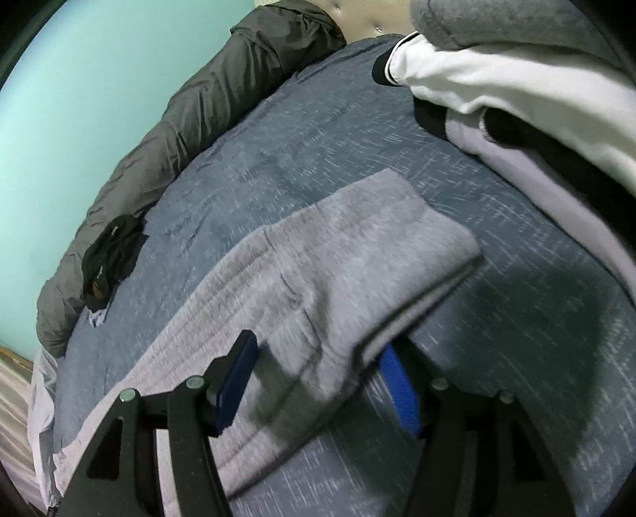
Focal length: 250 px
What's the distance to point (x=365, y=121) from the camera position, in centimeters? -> 22.5 centimeters
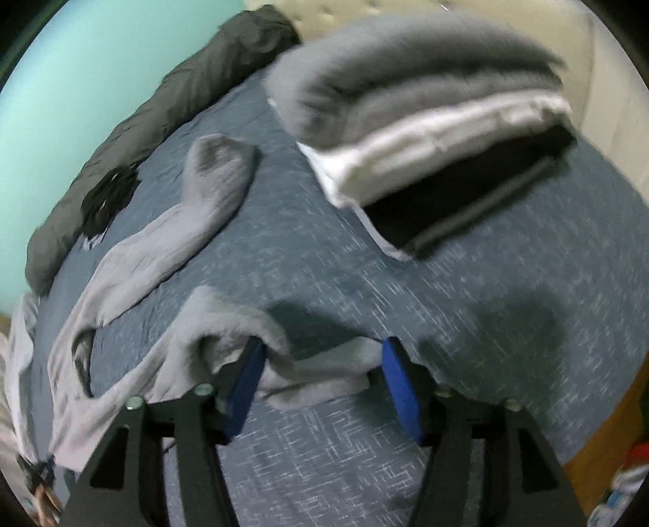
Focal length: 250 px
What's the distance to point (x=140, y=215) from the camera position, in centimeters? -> 49.2 centimeters
